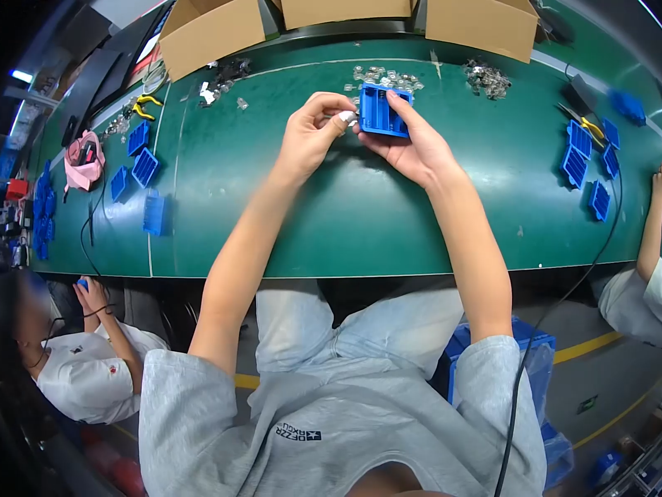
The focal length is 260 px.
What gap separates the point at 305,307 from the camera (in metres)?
0.501

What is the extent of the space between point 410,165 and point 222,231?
1.007 feet

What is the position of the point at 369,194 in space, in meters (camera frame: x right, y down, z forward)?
(0.055, -0.080, 0.366)

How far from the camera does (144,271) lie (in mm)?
421

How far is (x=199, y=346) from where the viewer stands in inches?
11.07

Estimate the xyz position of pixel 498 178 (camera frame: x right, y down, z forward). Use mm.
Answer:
(265, -115, 333)

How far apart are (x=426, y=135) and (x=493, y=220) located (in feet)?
0.588

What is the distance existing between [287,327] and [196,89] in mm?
528

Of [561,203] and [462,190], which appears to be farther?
[561,203]

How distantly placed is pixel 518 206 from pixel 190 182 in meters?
0.568

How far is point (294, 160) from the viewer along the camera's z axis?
0.957 feet

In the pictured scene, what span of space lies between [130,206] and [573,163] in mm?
902

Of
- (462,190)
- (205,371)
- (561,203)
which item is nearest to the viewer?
(205,371)

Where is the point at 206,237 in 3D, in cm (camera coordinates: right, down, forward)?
(-21.6, -1.9, 40.3)

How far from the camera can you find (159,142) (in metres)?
0.413

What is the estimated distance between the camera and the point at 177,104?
15.84 inches

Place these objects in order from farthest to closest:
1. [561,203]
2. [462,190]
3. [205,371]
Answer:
[561,203] > [462,190] > [205,371]

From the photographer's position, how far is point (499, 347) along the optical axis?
257 millimetres

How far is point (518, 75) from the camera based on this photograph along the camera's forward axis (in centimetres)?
30.1

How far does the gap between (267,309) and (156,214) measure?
11.52 inches

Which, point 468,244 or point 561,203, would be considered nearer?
point 468,244

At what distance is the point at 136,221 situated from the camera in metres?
0.424
